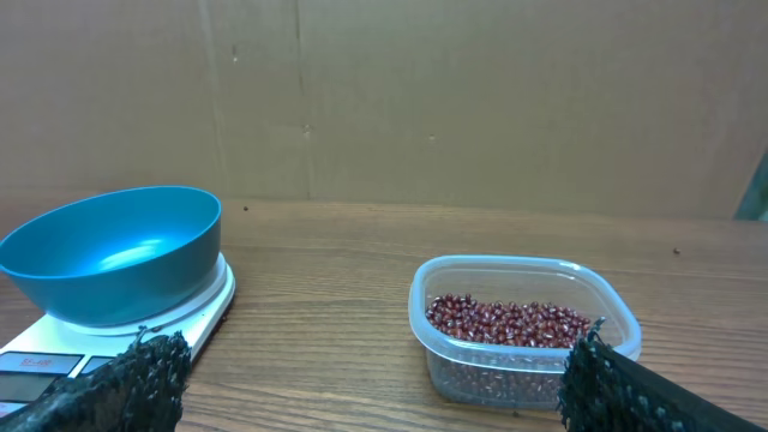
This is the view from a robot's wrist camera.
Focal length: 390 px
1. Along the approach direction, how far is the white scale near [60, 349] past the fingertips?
16.5 centimetres
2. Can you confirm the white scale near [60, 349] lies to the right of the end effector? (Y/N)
N
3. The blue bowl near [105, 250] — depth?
39.1 centimetres
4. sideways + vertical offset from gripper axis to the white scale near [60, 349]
26.0 centimetres left and 15.9 centimetres down
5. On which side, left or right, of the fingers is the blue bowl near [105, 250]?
left
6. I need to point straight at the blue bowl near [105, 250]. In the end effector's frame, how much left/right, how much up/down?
28.1 centimetres left and 12.5 centimetres down
